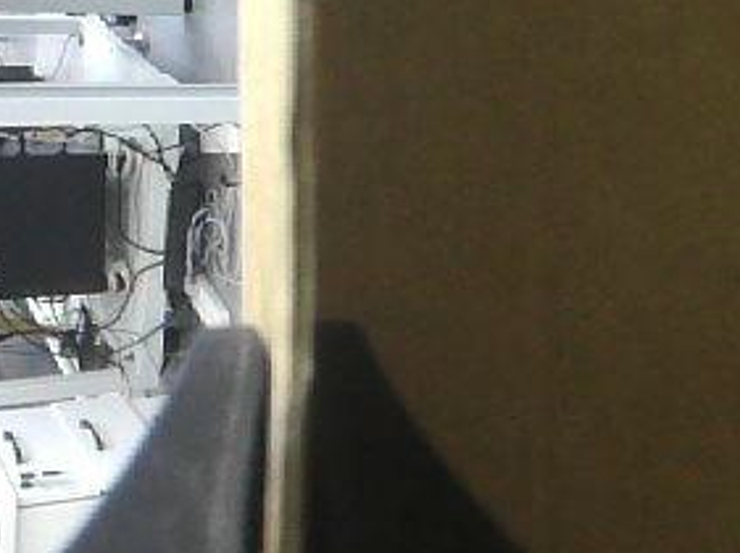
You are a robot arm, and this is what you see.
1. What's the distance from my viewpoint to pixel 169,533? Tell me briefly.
Around 3.3 in.
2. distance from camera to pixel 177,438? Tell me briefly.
Approximately 3.8 in.
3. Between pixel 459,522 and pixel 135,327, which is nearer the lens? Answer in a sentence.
I'd say pixel 459,522.
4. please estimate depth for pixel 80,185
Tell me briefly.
Close to 111.8 in.
